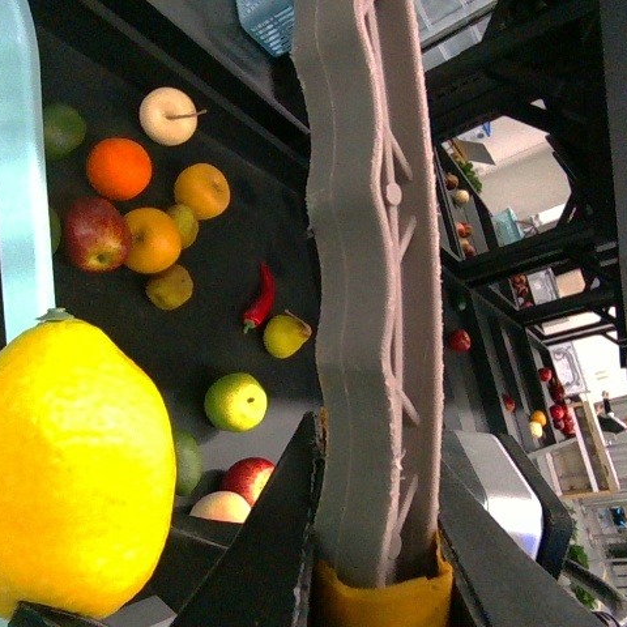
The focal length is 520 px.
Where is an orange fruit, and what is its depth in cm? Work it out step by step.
Pixel: (119, 169)
Edges: (96, 190), (140, 146)
Size in pixels = √((140 - 96)² + (190 - 146)²) = 62 px
Physical size ≈ 7.8 cm
Depth = focal length · physical size / size in pixels = 520 · 7.8 / 62 = 65.4 cm
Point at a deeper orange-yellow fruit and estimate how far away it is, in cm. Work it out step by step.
Pixel: (157, 241)
Edges: (152, 208), (152, 272)
Size in pixels = 272 - 208 = 64 px
Physical size ≈ 7.9 cm
Depth = focal length · physical size / size in pixels = 520 · 7.9 / 64 = 64.2 cm
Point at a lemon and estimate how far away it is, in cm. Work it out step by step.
Pixel: (169, 288)
Edges: (150, 298), (191, 278)
Size in pixels = √((191 - 150)² + (298 - 278)²) = 46 px
Physical size ≈ 5.9 cm
Depth = focal length · physical size / size in pixels = 520 · 5.9 / 46 = 66.7 cm
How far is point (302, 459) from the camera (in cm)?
7.9
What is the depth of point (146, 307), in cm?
66.9
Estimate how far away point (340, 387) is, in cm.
6.6
